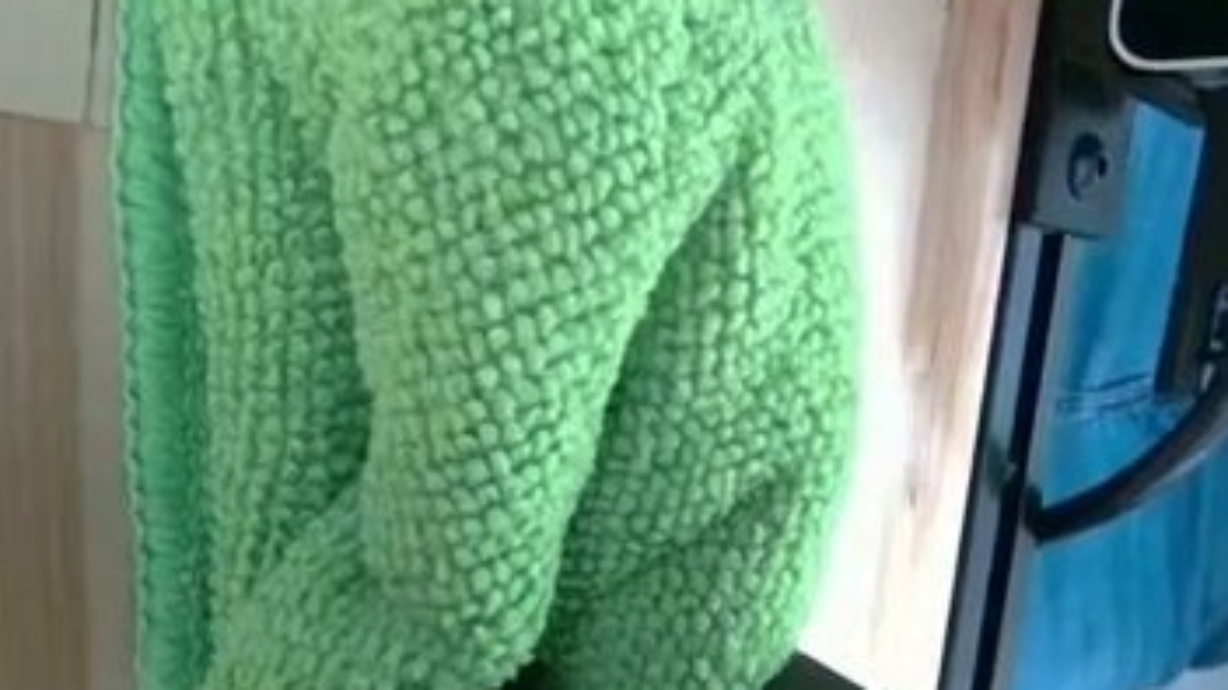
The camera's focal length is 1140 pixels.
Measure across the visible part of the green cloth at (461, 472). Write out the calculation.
Real size: about 5.8 cm
Endpoints: (131, 472), (844, 472)
Size in the image = 844 - 131 = 713 px
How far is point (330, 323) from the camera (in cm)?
9.0
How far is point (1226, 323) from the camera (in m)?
0.168
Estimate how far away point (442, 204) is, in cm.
8.0
